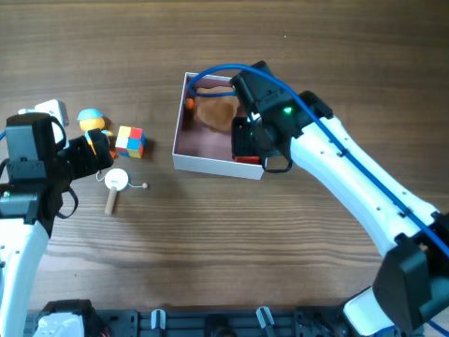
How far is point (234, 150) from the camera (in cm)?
72.0
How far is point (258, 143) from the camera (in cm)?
67.2
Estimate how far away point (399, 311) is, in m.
0.455
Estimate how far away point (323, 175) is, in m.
0.519
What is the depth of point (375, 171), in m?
0.477
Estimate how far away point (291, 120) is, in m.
0.538
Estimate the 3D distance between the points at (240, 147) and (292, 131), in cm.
20.0
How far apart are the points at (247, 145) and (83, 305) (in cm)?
37.6
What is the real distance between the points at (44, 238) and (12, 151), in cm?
12.4
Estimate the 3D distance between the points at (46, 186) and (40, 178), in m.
0.031
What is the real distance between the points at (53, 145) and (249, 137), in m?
0.306
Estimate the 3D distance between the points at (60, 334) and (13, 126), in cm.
30.0
